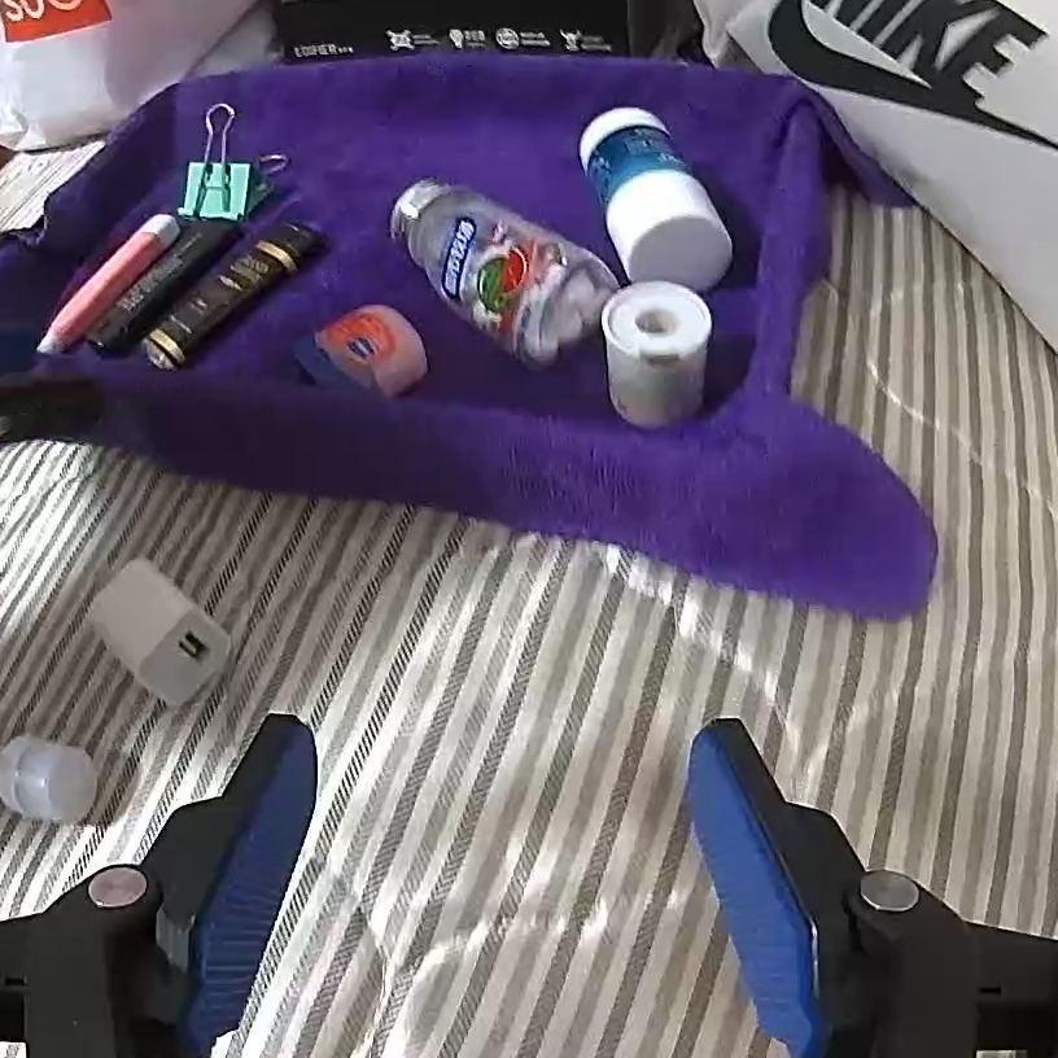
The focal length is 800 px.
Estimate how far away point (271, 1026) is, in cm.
15.5
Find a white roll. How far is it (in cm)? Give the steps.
Location: (658, 349)
Edge pixels: (607, 354), (705, 354)
Size in pixels = 705 - 607 = 98 px
Actual size ~ 2.6 cm
Distance = focal length * actual size / size in pixels = 800 * 2.6 / 98 = 21.2 cm
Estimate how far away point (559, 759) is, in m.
0.184
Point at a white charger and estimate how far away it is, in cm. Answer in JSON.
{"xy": [161, 641], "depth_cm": 19.1}
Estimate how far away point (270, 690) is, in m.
0.205
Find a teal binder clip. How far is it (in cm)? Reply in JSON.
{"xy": [223, 187], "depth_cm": 31.8}
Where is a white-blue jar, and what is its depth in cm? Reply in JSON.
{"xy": [651, 193], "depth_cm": 23.3}
